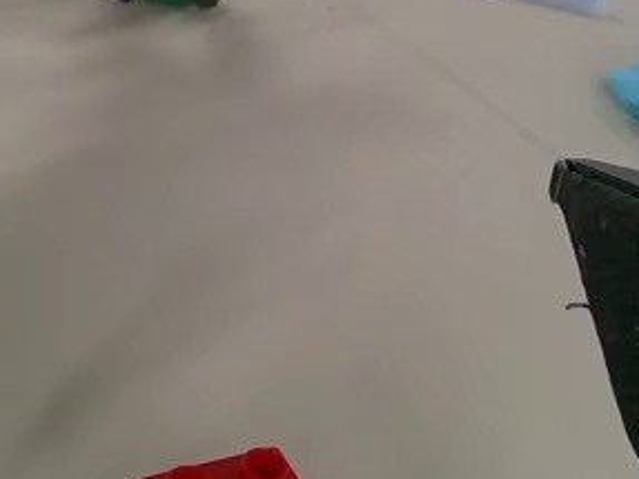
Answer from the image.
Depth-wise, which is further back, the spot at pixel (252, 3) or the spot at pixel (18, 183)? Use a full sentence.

Between the spot at pixel (18, 183) and the spot at pixel (252, 3), the one that lies farther from the camera is the spot at pixel (252, 3).

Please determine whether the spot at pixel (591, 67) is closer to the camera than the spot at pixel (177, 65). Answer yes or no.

No.

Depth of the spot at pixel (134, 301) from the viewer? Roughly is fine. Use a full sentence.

The picture puts the spot at pixel (134, 301) at a depth of 0.27 m.

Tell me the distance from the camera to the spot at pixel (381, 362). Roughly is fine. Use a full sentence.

The scene depth at the spot at pixel (381, 362) is 0.27 m.

